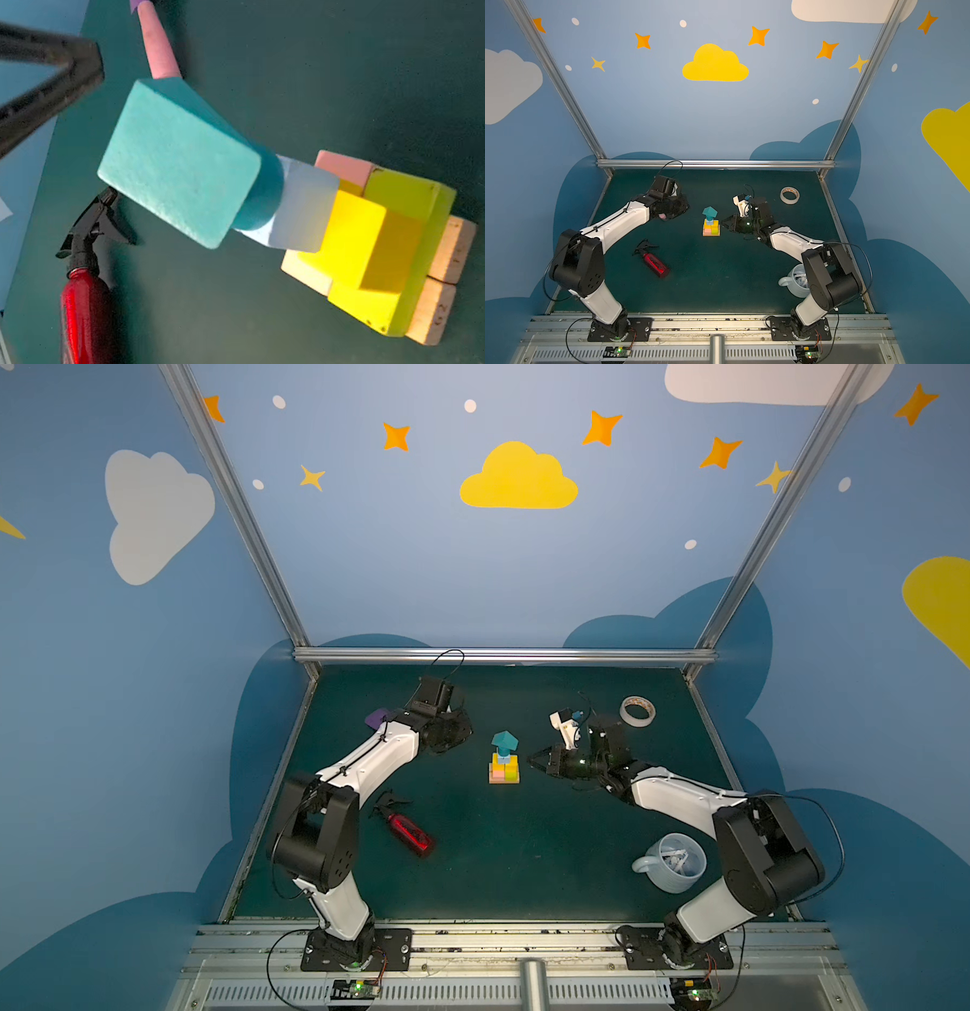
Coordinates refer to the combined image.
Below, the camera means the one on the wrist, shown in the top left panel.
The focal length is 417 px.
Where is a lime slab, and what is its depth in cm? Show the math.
Pixel: (422, 207)
Edge pixels: (364, 322), (416, 176)
Size in pixels = sqrt((416 - 364)^2 + (322 - 176)^2) = 155 px
Real size ≈ 5.9 cm
Depth = focal length * real size / size in pixels = 417 * 5.9 / 155 = 15.9 cm
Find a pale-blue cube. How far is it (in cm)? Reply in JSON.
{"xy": [303, 212], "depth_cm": 15.0}
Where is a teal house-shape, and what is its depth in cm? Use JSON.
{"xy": [181, 168], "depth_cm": 11.5}
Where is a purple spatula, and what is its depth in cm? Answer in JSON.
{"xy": [151, 25], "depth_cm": 39.4}
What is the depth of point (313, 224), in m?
0.154
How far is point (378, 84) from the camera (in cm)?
22.2
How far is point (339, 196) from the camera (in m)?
0.158
